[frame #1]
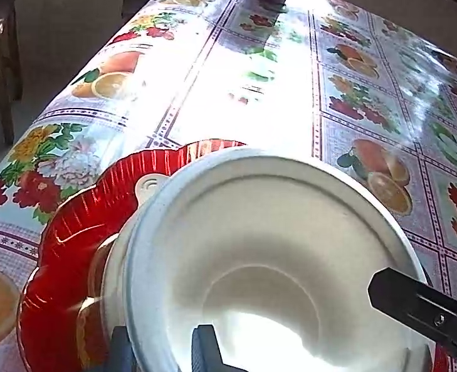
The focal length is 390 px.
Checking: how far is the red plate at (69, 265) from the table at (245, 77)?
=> Taking depth into account, the red plate at (69, 265) and the table at (245, 77) are 28.0 centimeters apart.
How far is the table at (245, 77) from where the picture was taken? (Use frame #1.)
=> Looking through the camera, the table at (245, 77) is about 37.3 centimeters away.
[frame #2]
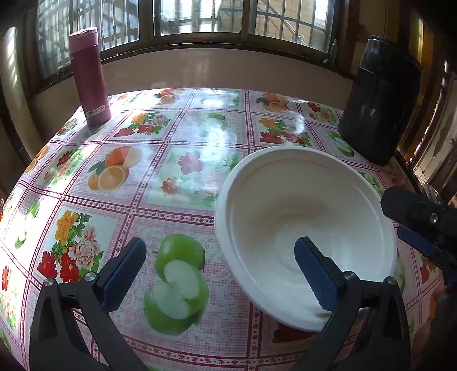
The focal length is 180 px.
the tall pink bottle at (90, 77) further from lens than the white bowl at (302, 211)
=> Yep
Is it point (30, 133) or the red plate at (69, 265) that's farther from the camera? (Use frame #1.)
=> Measured from the camera, the farther of point (30, 133) and the red plate at (69, 265) is point (30, 133).
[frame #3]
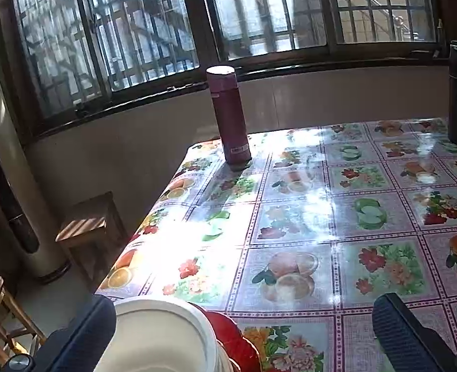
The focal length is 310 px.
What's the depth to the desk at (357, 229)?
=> The desk at (357, 229) appears at a camera distance of 39.6 centimeters.
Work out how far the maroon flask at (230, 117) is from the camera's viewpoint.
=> The distance from the camera to the maroon flask at (230, 117) is 65.8 centimeters.
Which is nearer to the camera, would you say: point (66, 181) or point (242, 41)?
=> Out of point (66, 181) and point (242, 41), closest to the camera is point (242, 41).
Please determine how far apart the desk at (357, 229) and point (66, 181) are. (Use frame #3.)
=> From the desk at (357, 229) to point (66, 181) it is 185.1 centimeters.
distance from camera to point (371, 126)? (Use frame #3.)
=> Looking through the camera, point (371, 126) is about 72.4 centimeters away.
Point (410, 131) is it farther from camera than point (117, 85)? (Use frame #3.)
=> Nope
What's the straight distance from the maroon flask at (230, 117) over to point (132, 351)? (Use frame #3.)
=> A straight line from the maroon flask at (230, 117) to point (132, 351) would be 52.6 centimeters long.
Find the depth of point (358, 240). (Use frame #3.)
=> The depth of point (358, 240) is 37.6 centimeters.
